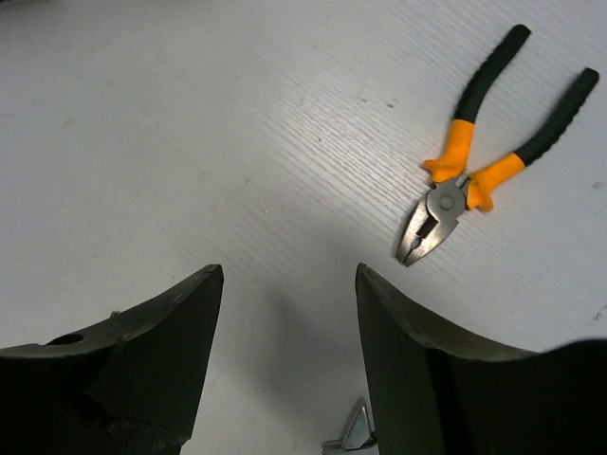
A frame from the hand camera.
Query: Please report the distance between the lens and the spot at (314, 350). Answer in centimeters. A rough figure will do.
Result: Approximately 23 cm.
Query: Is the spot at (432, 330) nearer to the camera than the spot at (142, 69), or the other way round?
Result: The spot at (432, 330).
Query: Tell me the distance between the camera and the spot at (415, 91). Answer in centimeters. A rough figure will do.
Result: Approximately 21 cm.
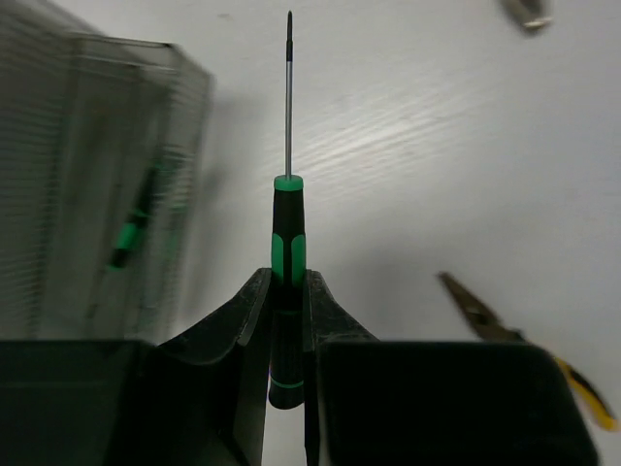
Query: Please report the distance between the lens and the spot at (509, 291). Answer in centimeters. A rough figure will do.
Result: Approximately 29 cm.
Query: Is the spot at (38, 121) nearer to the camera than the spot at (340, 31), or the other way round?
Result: The spot at (38, 121).
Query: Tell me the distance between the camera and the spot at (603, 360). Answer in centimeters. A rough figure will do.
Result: Approximately 28 cm.
